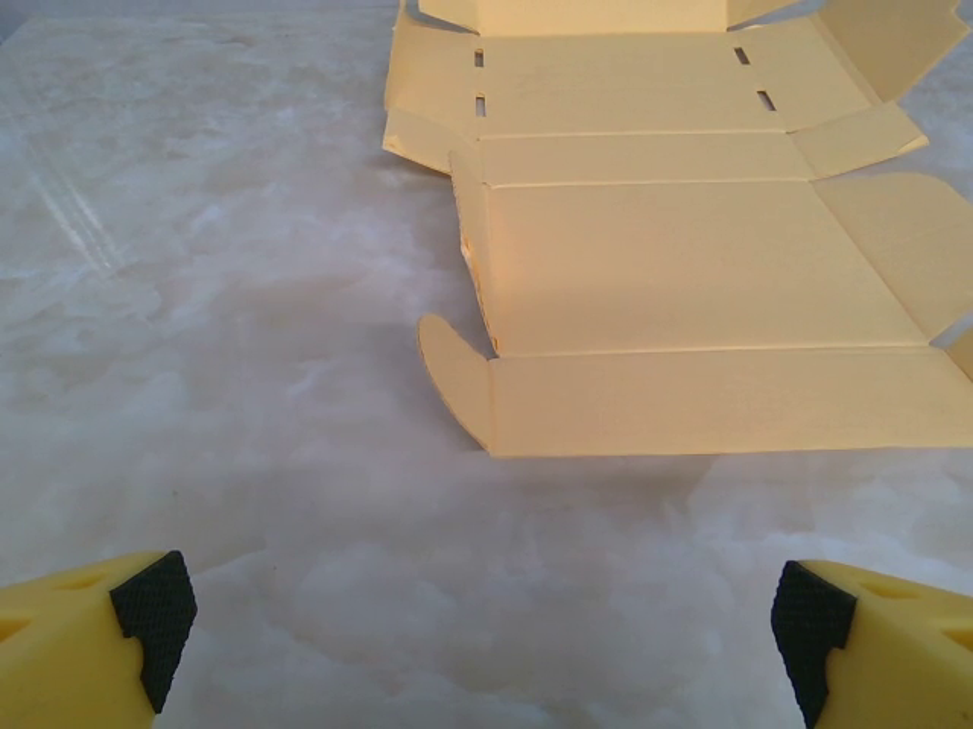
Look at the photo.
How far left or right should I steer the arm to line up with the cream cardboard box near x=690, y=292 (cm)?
7.7 cm right.
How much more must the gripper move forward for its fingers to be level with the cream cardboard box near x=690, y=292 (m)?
Roughly 0.141 m.
